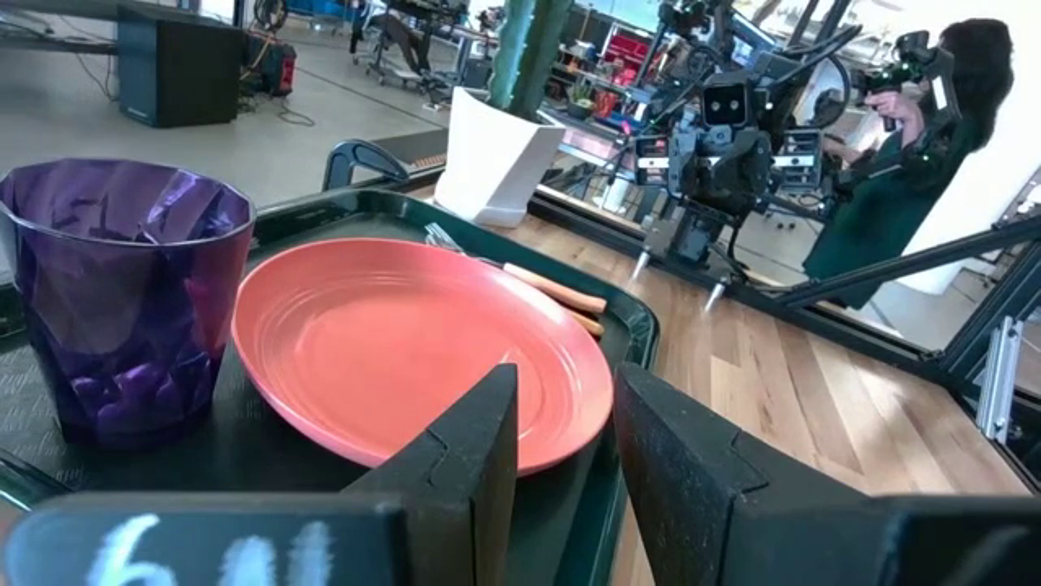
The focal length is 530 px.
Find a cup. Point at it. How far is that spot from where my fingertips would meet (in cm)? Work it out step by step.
Where the fingertips would meet: pixel (572, 389), depth ≈ 11.0 cm
Cup: pixel (121, 293), depth ≈ 19.9 cm
Forward = object depth - fingertip depth = 19.9 - 11.0 = 8.9 cm
Right of the fingertips ≈ -16.4 cm
Down from the fingertips ≈ -2.0 cm
Total distance = √(forward² + right² + down²) = √(8.9² + (-16.4)² + (-2.0)²) = 18.8 cm
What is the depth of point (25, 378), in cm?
25.9
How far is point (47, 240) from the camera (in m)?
0.180
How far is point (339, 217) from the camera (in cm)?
53.8
